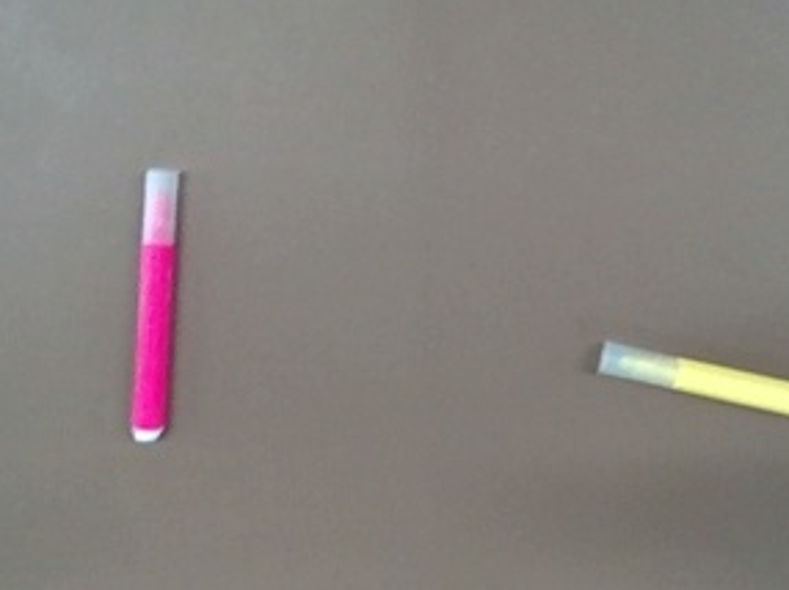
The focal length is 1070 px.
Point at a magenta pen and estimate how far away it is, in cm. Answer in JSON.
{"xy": [158, 301], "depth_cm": 51.5}
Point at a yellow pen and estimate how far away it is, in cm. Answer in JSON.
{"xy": [735, 390], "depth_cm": 50.4}
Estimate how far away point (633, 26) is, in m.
0.489
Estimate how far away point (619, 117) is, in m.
0.495
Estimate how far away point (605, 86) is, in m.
0.494
